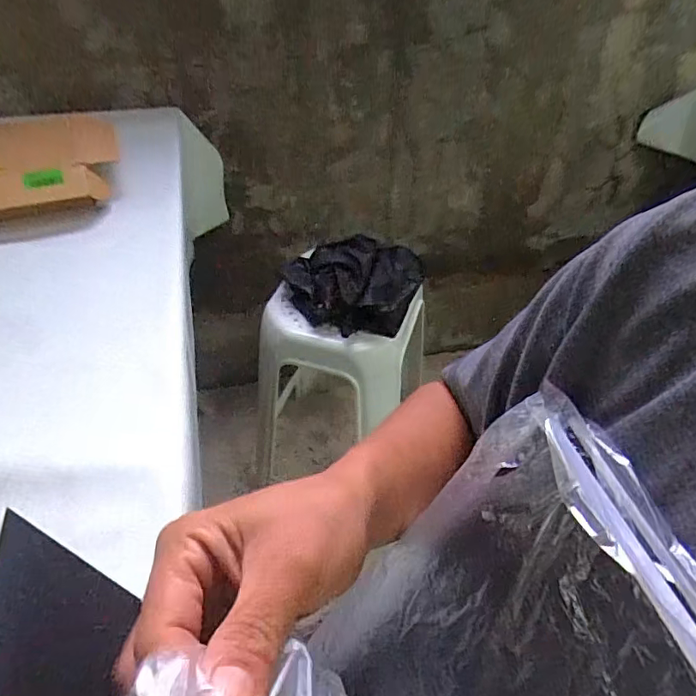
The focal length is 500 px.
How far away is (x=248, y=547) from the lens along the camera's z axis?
0.579 ft

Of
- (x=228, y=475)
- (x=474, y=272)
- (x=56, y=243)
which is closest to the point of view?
(x=56, y=243)

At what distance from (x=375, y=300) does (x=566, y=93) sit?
919mm

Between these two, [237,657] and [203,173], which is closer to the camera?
[237,657]

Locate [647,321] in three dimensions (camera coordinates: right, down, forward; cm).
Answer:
(12.6, -1.1, 21.1)

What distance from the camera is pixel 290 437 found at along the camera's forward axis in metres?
1.439

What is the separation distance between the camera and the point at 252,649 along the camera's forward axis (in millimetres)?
143

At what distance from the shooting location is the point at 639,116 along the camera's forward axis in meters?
1.458

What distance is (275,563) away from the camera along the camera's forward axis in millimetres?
167

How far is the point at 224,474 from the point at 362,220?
79.5 cm

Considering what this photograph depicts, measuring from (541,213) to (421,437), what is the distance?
1.481 m

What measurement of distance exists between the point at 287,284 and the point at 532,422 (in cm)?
77.8

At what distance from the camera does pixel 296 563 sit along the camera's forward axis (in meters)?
0.169

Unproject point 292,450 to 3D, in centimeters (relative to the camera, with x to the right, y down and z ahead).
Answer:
(-15.8, 29.3, 143.7)

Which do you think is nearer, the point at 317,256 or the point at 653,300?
the point at 653,300

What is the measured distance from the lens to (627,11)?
1.242 meters

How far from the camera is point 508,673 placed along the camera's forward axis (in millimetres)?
204

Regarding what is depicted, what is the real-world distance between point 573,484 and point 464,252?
1450mm

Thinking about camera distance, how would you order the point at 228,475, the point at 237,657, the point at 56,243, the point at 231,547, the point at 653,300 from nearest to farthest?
the point at 237,657, the point at 231,547, the point at 653,300, the point at 56,243, the point at 228,475

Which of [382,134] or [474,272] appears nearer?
[382,134]

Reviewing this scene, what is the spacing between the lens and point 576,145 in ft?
4.857

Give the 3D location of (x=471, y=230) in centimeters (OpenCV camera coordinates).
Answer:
(38.2, -36.3, 154.9)

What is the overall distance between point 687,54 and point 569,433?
1.516 m
